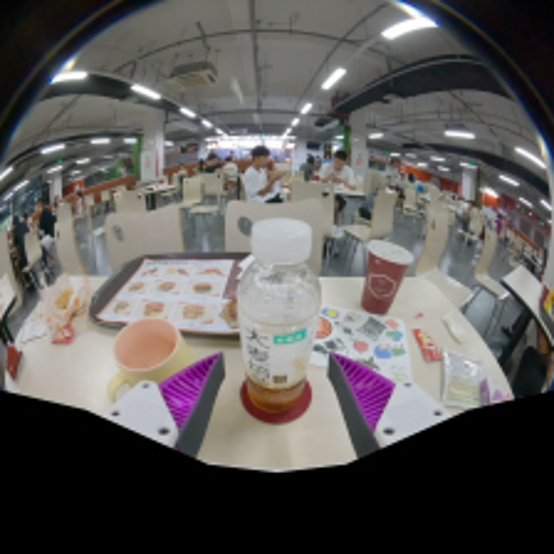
distance from camera to point (216, 340)? Round it.

32 centimetres

Which object has the greater depth, point (127, 236) or point (335, 122)?

point (335, 122)

If you stretched a string from point (127, 236) straight to point (419, 149), how long would it be? Round it.

902 centimetres

distance camera point (419, 149)
Round it.

568 centimetres

Looking at this photo, is point (231, 283) or point (258, 317) farther from where the picture was taken?

point (231, 283)

What distance is point (216, 448) from the camera at? Round it.

17 centimetres

